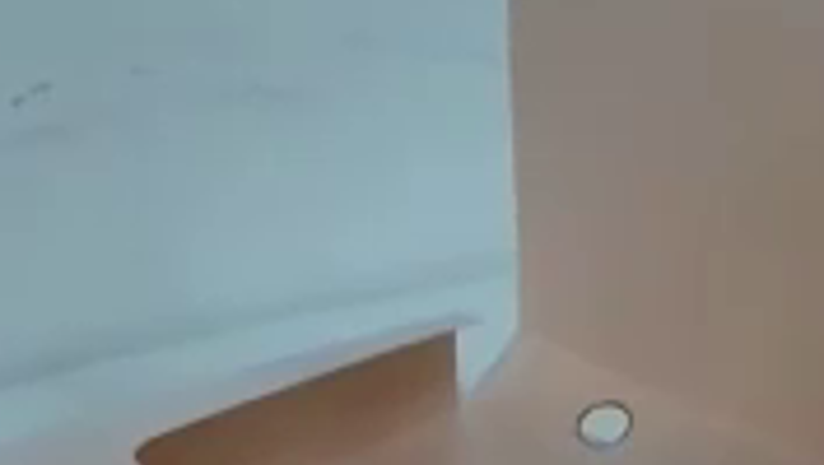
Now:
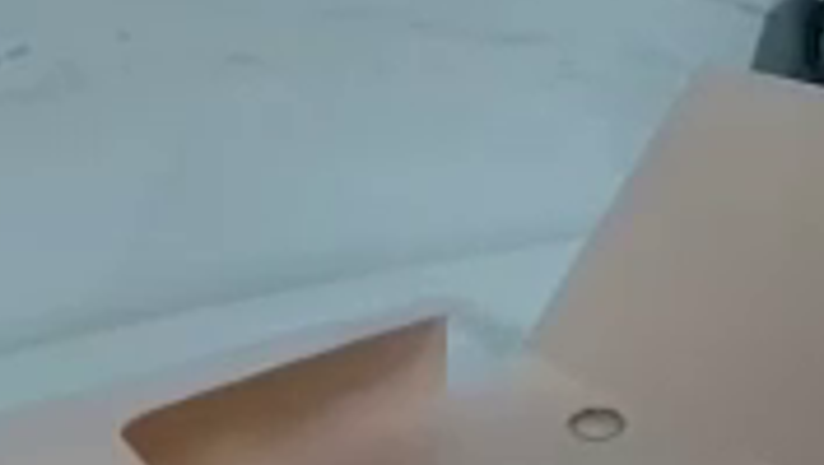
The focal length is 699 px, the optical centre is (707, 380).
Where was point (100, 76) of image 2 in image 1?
[113, 110]
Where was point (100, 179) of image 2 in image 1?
[116, 209]
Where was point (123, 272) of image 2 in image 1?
[141, 299]
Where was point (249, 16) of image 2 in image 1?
[258, 48]
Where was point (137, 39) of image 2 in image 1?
[149, 73]
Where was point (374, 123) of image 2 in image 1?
[386, 149]
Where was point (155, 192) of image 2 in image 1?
[171, 222]
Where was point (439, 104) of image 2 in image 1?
[451, 128]
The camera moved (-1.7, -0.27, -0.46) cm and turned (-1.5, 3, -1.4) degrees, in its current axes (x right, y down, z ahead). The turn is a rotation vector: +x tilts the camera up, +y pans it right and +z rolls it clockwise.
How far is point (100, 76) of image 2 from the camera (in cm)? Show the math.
Match in image 1: (113, 110)
Lens distortion: too large to triangulate
Depth ~ 33.3 cm
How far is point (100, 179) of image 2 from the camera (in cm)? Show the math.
Match in image 1: (116, 209)
Lens distortion: too large to triangulate
Depth ~ 35.2 cm
